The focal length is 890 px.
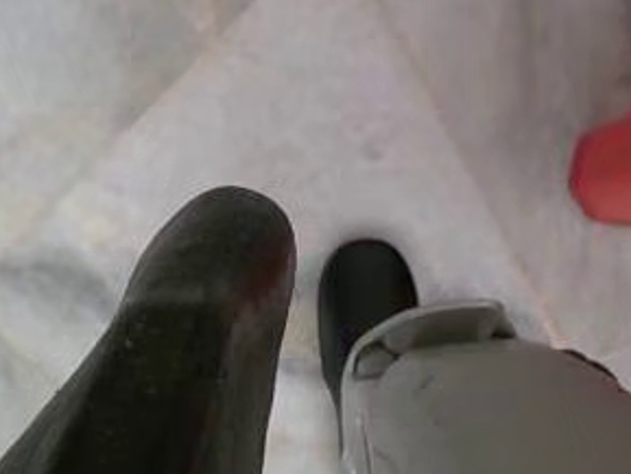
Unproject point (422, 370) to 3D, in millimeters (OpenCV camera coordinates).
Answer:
(31, 39, 260)

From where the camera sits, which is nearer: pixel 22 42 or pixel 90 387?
pixel 90 387

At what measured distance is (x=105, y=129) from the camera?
2.109ft

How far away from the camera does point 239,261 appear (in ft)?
0.296

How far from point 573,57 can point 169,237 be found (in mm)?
587

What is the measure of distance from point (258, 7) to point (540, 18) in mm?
204

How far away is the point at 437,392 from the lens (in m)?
0.222

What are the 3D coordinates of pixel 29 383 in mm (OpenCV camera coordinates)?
(-198, 102, 649)

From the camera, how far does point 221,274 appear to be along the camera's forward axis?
85 mm

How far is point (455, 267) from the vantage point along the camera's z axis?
0.638 metres

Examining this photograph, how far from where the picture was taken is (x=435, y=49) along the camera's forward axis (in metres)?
0.635

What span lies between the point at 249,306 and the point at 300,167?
0.559 m

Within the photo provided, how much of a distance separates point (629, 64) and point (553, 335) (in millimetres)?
207

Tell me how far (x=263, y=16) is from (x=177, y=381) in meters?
0.594

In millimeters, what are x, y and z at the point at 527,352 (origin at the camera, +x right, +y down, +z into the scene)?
(59, 32, 243)

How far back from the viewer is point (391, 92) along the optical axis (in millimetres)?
636

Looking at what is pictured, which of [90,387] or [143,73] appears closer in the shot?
[90,387]

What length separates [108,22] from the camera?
0.641m

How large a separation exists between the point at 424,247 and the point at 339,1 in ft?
0.614

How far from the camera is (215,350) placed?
0.072 meters
